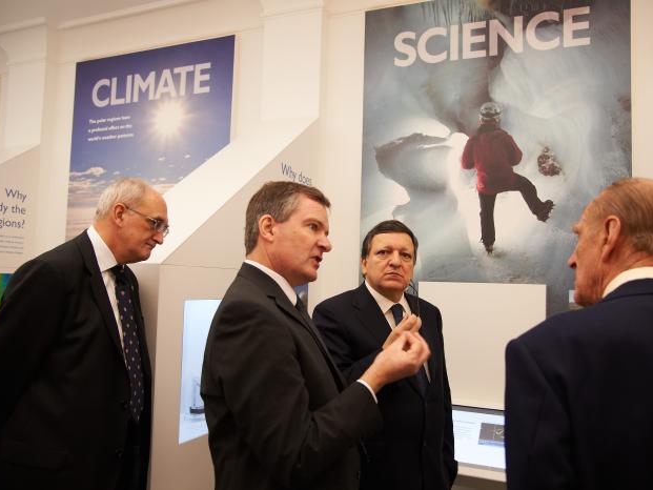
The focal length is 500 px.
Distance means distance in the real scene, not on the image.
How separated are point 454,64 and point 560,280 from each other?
1.65 metres

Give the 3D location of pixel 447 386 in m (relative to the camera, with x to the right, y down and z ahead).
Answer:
(0.54, 0.64, 2.24)

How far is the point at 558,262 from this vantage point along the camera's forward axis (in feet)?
10.2

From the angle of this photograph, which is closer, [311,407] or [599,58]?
[311,407]

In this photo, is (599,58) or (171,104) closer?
(599,58)

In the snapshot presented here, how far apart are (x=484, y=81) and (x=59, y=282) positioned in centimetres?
291

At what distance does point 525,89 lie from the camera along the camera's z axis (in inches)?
130

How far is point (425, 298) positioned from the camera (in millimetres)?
3315

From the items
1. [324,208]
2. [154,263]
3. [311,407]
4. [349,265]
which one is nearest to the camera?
[311,407]

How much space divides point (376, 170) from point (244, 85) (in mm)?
1455

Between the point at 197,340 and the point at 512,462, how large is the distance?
1615mm

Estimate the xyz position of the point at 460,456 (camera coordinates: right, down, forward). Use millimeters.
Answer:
(715, 1133, 2663)

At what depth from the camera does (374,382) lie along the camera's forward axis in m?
1.29

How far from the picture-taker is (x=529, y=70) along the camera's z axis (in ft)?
10.9

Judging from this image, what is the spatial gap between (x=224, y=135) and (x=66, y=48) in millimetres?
2179

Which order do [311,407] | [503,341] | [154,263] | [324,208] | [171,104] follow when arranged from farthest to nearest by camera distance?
[171,104], [503,341], [154,263], [324,208], [311,407]

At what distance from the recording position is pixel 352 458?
135 centimetres

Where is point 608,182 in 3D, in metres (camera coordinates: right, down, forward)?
(1.75, -0.39, 3.06)

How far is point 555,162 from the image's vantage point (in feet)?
10.4

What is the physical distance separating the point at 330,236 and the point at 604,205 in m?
2.74

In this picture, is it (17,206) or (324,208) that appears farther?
(17,206)

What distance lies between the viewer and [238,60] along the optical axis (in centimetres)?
428

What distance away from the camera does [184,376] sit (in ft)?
7.12
